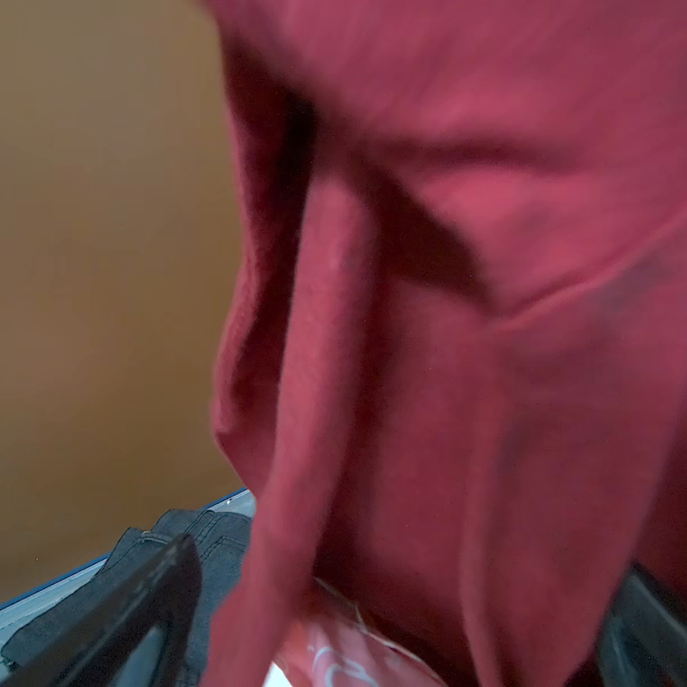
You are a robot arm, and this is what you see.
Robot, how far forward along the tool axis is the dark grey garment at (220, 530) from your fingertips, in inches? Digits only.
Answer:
8.7
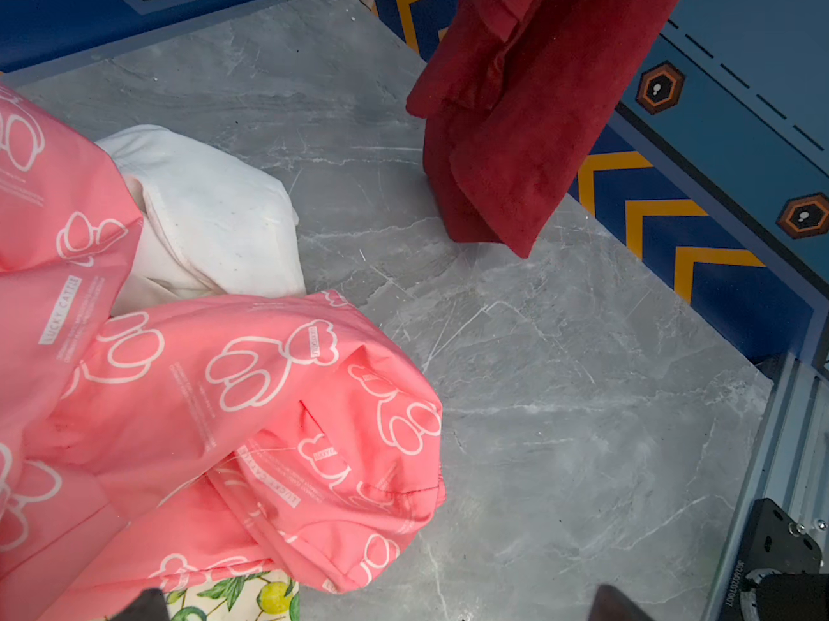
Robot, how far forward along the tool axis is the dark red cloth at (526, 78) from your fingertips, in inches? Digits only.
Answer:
12.2
